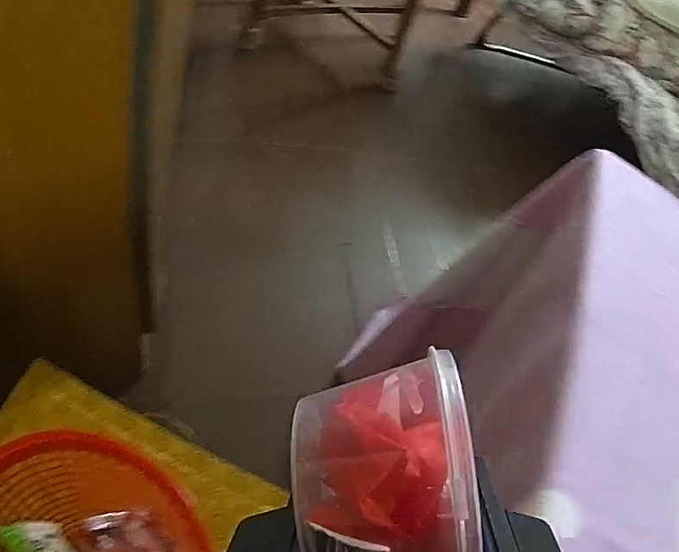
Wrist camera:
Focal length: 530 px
Give me the depth of the yellow bag seen at (65, 409). (Unit: millimeters) Reply in plain English.
Answer: About 520 mm.
Give me the depth of the orange basket seen at (48, 522). (Unit: millimeters) Reply in plain English.
Answer: About 371 mm.
Give me the depth of point (592, 187). (Unit: millimeters) Reply in plain English.
Answer: About 431 mm.
Give me the depth of point (239, 176). (Unit: millimeters) Reply in plain English.
Answer: About 1064 mm.
Give me the depth of point (555, 370). (Unit: millimeters) Reply in plain English.
Answer: About 299 mm.
Give me the depth of point (649, 100). (Unit: millimeters) Reply in plain English.
Answer: About 1095 mm.
is point (303, 505) behind point (500, 260) depth-wise
True or false?
Answer: False
So how far away from us is point (40, 228) in this picture in millimeters? Reply in plain English.
Answer: Point (40, 228) sits about 485 mm away.
